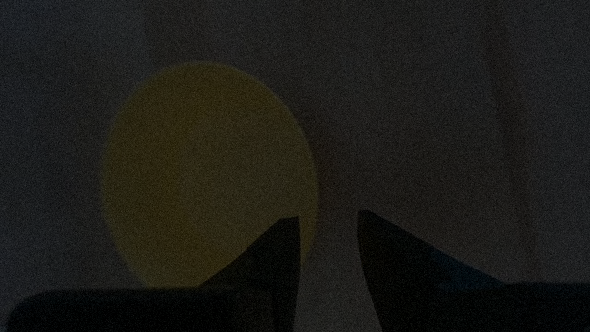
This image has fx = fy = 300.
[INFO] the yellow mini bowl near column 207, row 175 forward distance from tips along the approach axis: 77 mm
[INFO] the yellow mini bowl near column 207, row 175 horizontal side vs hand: Left
